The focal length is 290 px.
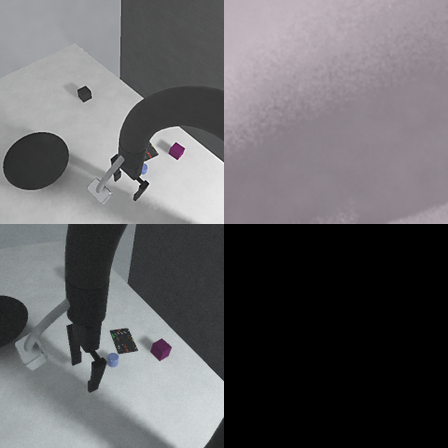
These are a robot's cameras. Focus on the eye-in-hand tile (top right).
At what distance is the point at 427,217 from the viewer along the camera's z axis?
0.466 ft

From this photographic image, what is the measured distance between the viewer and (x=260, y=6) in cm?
14.0

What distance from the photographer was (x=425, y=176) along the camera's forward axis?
0.138 meters

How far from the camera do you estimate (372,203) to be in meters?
0.147
